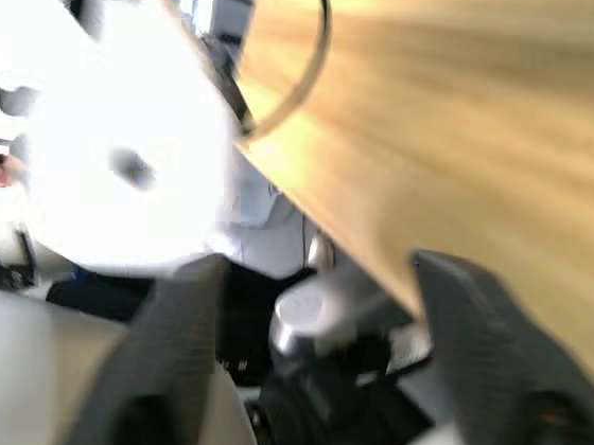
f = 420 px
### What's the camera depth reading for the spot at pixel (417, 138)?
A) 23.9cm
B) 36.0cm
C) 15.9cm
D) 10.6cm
B) 36.0cm

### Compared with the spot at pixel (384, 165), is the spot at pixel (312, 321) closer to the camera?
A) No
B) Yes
A) No

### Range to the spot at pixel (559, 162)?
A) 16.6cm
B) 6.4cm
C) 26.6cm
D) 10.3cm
C) 26.6cm

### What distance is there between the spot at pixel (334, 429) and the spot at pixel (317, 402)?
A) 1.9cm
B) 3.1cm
B) 3.1cm

